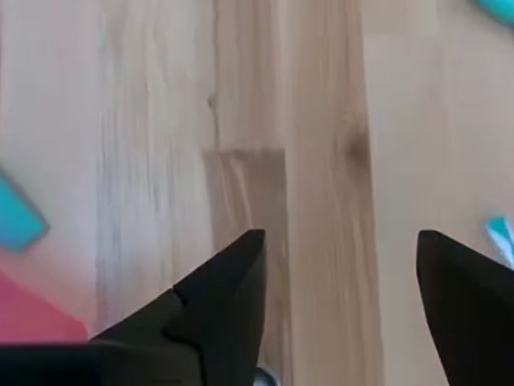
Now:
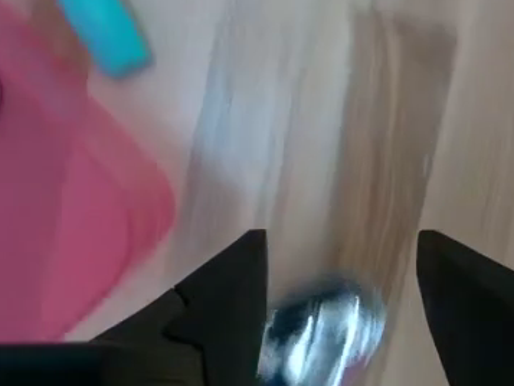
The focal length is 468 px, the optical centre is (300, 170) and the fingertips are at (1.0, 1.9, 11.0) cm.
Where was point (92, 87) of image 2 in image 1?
out of view
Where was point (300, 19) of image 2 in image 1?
[162, 168]
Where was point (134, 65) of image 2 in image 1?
[35, 237]
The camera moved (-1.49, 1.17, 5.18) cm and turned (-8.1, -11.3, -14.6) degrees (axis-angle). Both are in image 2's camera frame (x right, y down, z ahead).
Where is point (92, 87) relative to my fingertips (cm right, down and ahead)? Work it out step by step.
Same point in image 1: out of view, so can't triangulate
Depth ≈ 17.2 cm
Right of the camera = (x − centre x) × depth ÷ focal length = (92 − 300) × 17.2 ÷ 468 = -7.6 cm
Down from the camera = (y − centre y) × depth ÷ focal length = (87 − 170) × 17.2 ÷ 468 = -3.1 cm
From the fingertips = (right, down, depth) − fingertips = (-7.6, -3.1, 17.2) − (1.0, 1.9, 11.0) = (-8.6, -5.0, 6.2) cm
If I closed now, would that point be between the fingertips? no
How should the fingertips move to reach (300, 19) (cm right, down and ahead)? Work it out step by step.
Same point in image 1: (162, 168)
Lens distortion: small
With the camera's turn undone = (162, 168) rotated by (8.1, 11.3, 14.6) degrees = (269, 81)
Shift in y = 81 − 19 = 62 px
Pixels from centre = 81 − 170 = -89 px
Depth = (focal length × move down − pixels from centre × move ahead) ÷ shift = (468 × 1.17 − (-89) × 5.18) ÷ 62 = (547.56 − (-461.02)) ÷ 62 = 1008.58 ÷ 62 = 16.3 cm
Right of the camera = (x − centre x) × depth ÷ focal length = (300 − 300) × 16.3 ÷ 468 = 0.0 cm
Down from the camera = (y − centre y) × depth ÷ focal length = (19 − 170) × 16.3 ÷ 468 = -5.3 cm
From the fingertips = (right, down, depth) − fingertips = (0.0, -5.3, 16.3) − (1.0, 1.9, 11.0) = (-1.0, -7.2, 5.3) cm
If I closed now, would that point be between the fingertips? no
